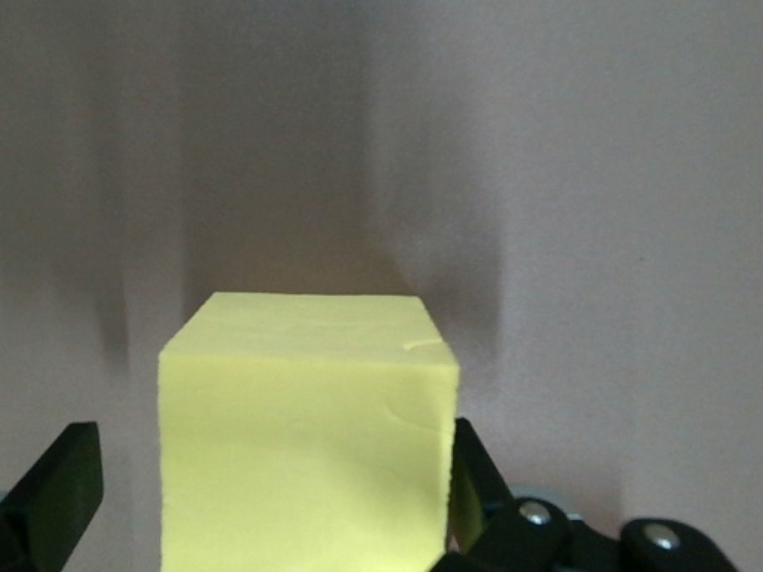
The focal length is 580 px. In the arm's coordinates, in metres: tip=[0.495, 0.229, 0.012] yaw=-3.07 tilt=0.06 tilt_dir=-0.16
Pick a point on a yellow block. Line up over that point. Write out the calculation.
Yellow block: at (306, 431)
Spot straight below the gripper: (271, 427)
Gap right in the picture: about 0.012 m
Gap up in the picture: about 0.020 m
Picture right, in the arm's axes = (cos(yaw), sin(yaw)) = (cos(-3.07), sin(-3.07)) = (-0.997, -0.072)
Picture up, in the arm's axes = (-sin(yaw), cos(yaw)) = (0.072, -0.997)
Move = gap right * picture right + gap up * picture up = 0.012 * (-0.997, -0.072) + 0.020 * (0.072, -0.997) = (-0.011, -0.021) m
Goal = tip + move = (0.495, 0.229) + (-0.011, -0.021) = (0.484, 0.208) m
Length of the move = sqrt((-0.011)^2 + (-0.021)^2) = 0.024 m
Lined up before the move (within 0.02 m)? 0.024 >= 0.02, so no
